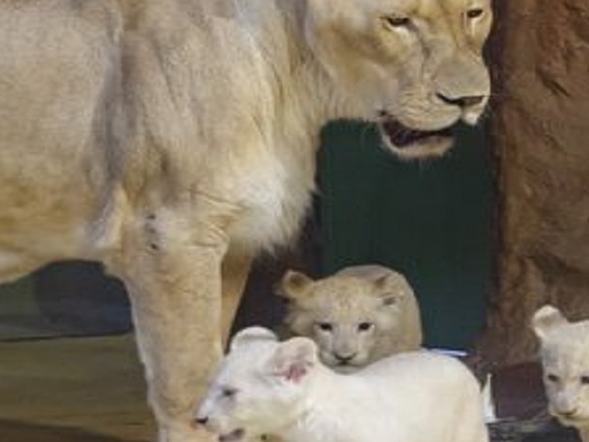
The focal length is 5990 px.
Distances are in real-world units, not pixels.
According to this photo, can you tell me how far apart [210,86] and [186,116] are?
12 centimetres

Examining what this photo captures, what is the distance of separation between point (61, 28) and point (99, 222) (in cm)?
66

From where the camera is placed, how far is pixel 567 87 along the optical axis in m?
20.2

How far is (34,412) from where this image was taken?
21.1 metres

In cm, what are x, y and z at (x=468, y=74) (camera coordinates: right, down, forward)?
(49, -41, 1685)

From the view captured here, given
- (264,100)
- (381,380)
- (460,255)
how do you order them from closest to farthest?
1. (381,380)
2. (264,100)
3. (460,255)

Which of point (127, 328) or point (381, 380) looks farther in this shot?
point (127, 328)

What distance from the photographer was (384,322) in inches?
701

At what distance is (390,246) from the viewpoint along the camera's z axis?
2449 centimetres

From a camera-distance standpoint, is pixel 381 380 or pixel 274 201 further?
pixel 274 201

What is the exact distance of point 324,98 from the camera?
17.6m

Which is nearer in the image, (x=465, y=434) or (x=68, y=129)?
(x=465, y=434)

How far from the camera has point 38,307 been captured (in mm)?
28245

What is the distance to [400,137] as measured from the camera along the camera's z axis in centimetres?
1723

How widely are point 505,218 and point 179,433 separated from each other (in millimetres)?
3442

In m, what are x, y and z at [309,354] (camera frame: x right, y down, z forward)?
(0.04, 0.32, 14.14)

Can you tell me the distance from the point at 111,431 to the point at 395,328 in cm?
229

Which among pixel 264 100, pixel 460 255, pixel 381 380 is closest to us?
pixel 381 380

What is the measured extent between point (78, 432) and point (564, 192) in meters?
1.86

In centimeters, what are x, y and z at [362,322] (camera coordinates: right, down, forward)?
(20, 30, 1779)

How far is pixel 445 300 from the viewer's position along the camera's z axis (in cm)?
2407

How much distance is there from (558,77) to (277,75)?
287cm

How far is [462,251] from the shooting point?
24118 millimetres
